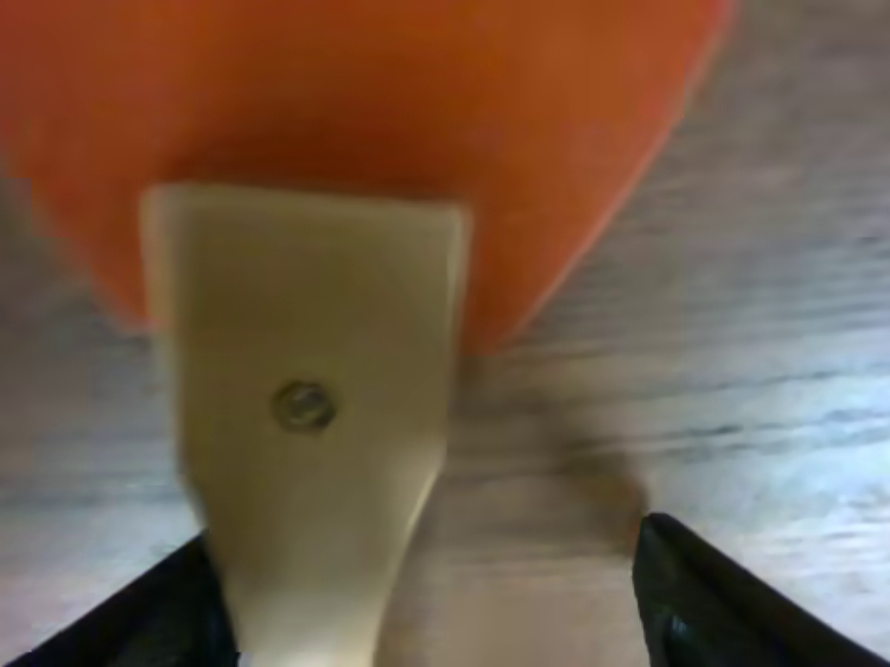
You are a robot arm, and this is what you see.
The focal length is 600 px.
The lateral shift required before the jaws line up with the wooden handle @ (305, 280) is 0.014 metres to the left.
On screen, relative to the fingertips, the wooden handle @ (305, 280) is higher.
